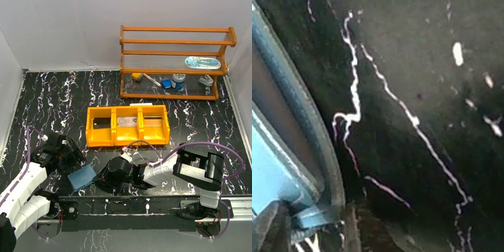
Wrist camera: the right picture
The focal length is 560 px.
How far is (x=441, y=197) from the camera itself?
0.12 m

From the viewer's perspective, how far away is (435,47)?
9.4cm

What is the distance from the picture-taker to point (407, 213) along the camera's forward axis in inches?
5.21

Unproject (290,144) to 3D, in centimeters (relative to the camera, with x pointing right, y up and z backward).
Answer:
(-2.2, -0.5, -14.1)

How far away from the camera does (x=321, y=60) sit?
130 mm

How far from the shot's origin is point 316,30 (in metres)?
0.12

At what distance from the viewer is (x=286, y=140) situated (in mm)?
140

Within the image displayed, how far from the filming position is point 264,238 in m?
0.11

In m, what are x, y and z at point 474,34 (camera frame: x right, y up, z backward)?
(0.014, 0.014, -0.086)

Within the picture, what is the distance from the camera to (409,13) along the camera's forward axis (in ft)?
0.31

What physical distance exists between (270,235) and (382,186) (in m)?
0.03

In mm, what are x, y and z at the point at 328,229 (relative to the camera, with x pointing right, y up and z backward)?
(-17, -34, -185)

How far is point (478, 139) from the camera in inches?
3.83
